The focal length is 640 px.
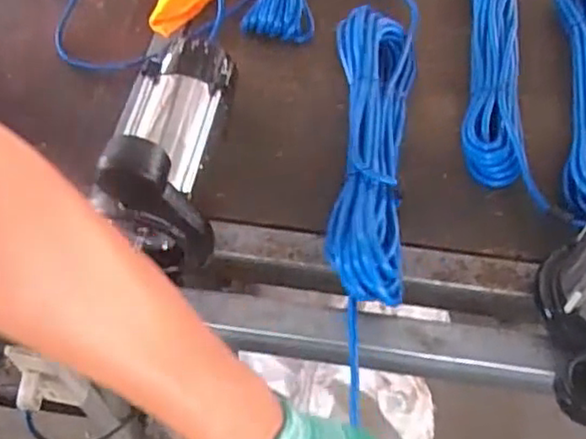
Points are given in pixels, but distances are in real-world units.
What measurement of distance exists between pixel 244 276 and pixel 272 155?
135 millimetres

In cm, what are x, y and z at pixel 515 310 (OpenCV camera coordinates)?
(21.0, 8.6, 62.6)

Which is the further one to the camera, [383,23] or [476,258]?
[383,23]

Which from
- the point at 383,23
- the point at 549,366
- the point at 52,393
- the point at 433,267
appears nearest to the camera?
the point at 549,366

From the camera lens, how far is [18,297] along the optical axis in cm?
33.0

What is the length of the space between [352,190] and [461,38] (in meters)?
0.279

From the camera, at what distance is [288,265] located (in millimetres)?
624

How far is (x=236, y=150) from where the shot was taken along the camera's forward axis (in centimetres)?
68.8

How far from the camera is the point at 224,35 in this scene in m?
0.780

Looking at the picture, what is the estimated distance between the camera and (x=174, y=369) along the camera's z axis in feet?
1.194

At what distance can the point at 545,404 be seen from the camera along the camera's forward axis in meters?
1.342

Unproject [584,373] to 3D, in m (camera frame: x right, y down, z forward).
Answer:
(0.237, 0.126, 0.542)

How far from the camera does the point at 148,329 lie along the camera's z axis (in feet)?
1.163

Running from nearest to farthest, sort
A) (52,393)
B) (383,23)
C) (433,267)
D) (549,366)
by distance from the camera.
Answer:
(549,366) < (433,267) < (383,23) < (52,393)

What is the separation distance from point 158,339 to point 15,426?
1098mm

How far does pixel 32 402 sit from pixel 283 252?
1.145ft

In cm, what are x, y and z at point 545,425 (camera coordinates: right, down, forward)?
(51.1, 42.2, 134.8)

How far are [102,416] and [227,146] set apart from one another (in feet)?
1.685

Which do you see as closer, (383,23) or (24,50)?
(383,23)

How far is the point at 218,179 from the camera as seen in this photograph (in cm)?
67.5

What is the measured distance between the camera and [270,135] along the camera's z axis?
0.701m

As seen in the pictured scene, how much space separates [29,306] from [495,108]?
0.500m
